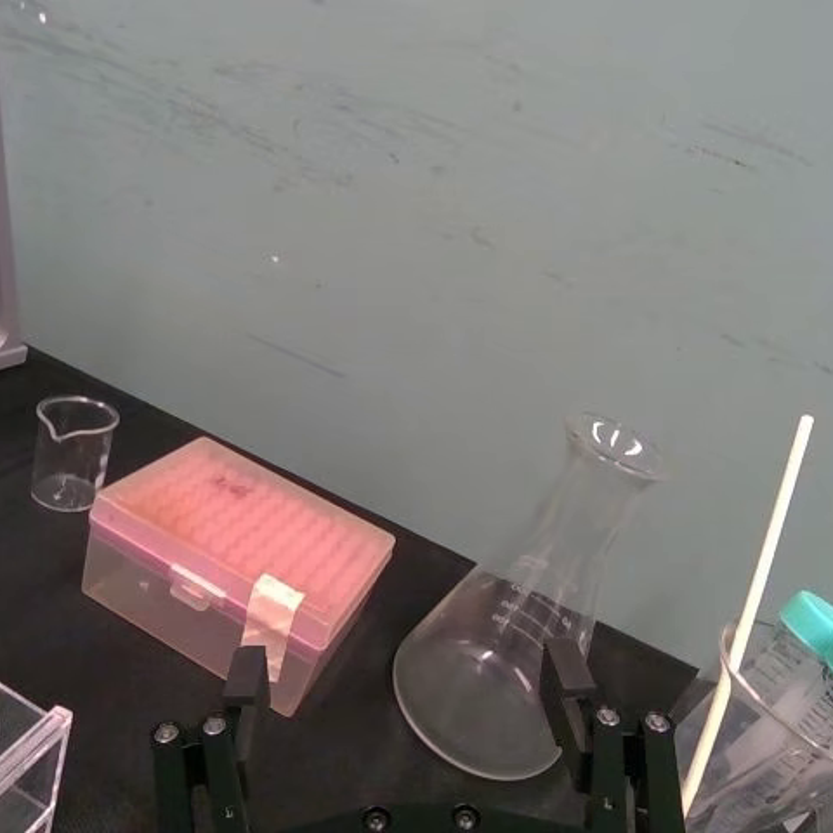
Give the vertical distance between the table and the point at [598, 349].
8.9 cm
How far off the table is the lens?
23.6 cm
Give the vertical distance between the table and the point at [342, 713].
0.0 cm
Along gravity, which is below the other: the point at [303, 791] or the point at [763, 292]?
The point at [303, 791]
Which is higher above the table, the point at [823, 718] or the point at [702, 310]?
The point at [702, 310]
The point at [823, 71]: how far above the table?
34.3 cm
